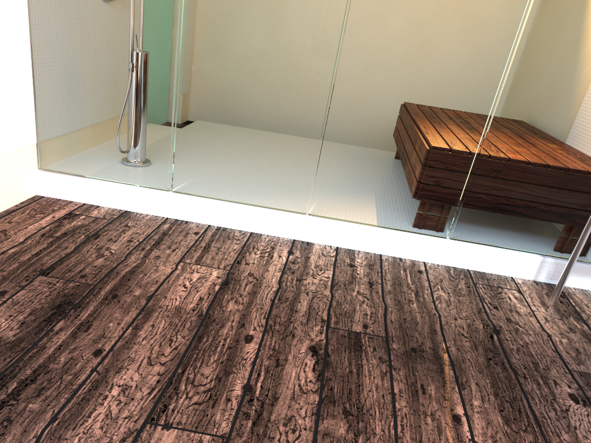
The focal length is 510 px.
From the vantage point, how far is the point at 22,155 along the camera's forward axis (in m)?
2.38

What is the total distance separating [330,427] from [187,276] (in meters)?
0.89

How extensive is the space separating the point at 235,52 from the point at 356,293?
3.78 feet

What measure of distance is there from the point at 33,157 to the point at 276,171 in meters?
1.19

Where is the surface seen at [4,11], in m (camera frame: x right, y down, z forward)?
(-1.19, -0.94, 2.08)

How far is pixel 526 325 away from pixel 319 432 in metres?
1.11

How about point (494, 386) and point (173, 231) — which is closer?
point (494, 386)

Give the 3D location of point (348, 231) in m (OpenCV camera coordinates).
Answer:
(0.25, -0.05, 2.45)

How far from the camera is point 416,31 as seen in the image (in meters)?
2.09

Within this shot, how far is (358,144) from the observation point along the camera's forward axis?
7.52ft

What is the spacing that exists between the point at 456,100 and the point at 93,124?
1.65m

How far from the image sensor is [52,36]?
2.26 meters

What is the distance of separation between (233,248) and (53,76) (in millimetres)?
1139

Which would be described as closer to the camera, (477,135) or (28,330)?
(28,330)

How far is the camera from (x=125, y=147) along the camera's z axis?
2431 millimetres

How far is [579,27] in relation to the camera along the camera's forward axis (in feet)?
6.59

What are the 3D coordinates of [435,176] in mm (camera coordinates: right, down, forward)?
(633, -297, 2313)

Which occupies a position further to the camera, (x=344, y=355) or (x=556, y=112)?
(x=556, y=112)

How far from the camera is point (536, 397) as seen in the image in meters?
1.62

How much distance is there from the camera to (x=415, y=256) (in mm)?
2469

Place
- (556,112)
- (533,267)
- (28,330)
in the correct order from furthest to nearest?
1. (533,267)
2. (556,112)
3. (28,330)

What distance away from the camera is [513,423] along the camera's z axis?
1.49m

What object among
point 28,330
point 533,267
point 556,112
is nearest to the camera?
point 28,330
